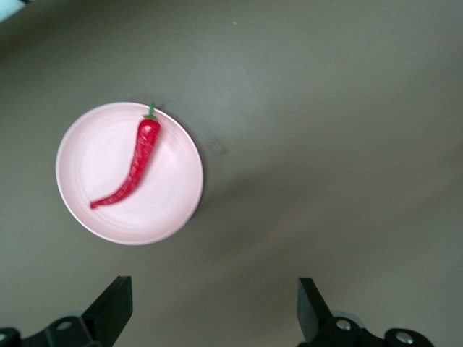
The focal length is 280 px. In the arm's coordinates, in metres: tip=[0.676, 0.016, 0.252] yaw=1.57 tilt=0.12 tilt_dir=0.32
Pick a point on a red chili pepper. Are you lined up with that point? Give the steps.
Red chili pepper: pixel (148, 126)
Going straight down, the gripper lands at: (220, 183)
Offset right in the image ≈ -0.091 m
Offset up in the image ≈ 0.087 m
Image right, in the arm's axes = (cos(yaw), sin(yaw)) = (cos(1.57), sin(1.57)) = (0.001, 1.000)
Image up, in the arm's axes = (-sin(yaw), cos(yaw)) = (-1.000, 0.001)
Move = offset right × image right + offset up × image up = -0.091 × (0.001, 1.000) + 0.087 × (-1.000, 0.001) = (-0.087, -0.091) m
Goal = tip + move = (0.676, 0.016) + (-0.087, -0.091) = (0.589, -0.075) m
Length of the move = √((-0.087)² + (-0.091)²) = 0.126 m
Lined up (within 0.02 m)? 0.126 ≥ 0.02, so no
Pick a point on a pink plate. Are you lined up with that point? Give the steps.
Pink plate: pixel (95, 152)
Going straight down, the gripper lands at: (220, 183)
Offset right in the image ≈ -0.175 m
Offset up in the image ≈ 0.053 m
Image right, in the arm's axes = (cos(yaw), sin(yaw)) = (cos(1.57), sin(1.57)) = (0.001, 1.000)
Image up, in the arm's axes = (-sin(yaw), cos(yaw)) = (-1.000, 0.001)
Move = offset right × image right + offset up × image up = -0.175 × (0.001, 1.000) + 0.053 × (-1.000, 0.001) = (-0.053, -0.175) m
Goal = tip + move = (0.676, 0.016) + (-0.053, -0.175) = (0.623, -0.159) m
Length of the move = √((-0.053)² + (-0.175)²) = 0.183 m
Lined up (within 0.02 m)? 0.183 ≥ 0.02, so no
